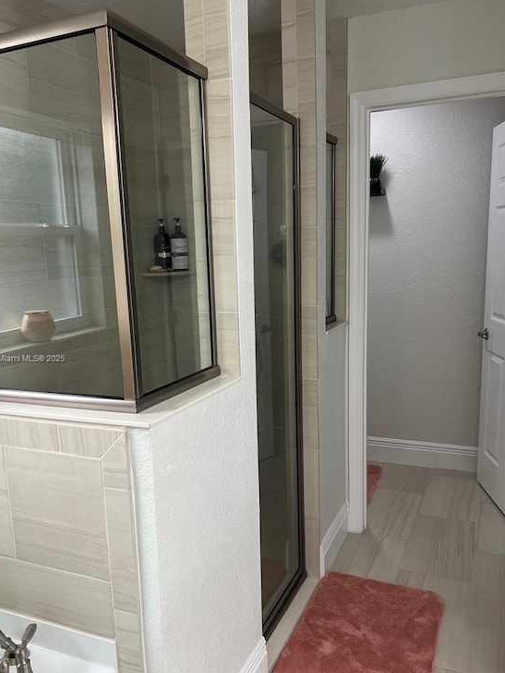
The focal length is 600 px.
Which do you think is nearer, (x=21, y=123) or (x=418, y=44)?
(x=21, y=123)

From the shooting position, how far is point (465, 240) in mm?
3752

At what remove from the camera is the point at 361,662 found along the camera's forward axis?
2.16m

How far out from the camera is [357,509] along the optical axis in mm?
3166

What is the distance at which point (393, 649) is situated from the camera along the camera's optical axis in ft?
7.31

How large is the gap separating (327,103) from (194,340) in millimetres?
1748

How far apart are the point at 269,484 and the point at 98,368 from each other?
41.3 inches

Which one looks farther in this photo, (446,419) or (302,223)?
(446,419)

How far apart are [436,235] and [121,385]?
9.48ft

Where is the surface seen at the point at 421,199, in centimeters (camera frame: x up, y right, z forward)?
(85, 105, 381)

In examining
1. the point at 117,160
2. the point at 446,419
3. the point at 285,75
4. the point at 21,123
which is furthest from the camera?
the point at 446,419

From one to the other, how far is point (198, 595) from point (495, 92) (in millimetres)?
2415

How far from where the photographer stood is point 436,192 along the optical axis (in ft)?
12.4

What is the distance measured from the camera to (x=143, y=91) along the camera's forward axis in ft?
4.73

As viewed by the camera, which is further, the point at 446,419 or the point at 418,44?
the point at 446,419

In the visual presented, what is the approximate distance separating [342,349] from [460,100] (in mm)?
1253

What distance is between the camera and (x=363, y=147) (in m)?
2.93

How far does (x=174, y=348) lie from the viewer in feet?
5.28

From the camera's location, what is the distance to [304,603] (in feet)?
8.24

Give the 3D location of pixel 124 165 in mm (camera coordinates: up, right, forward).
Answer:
(386, -290, 1376)

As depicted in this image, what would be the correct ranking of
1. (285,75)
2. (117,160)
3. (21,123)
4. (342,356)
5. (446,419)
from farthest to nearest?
(446,419) > (342,356) > (285,75) > (21,123) > (117,160)

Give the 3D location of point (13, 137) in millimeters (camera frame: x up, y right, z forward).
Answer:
(533, -642, 1630)

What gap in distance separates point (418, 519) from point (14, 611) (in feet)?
7.53
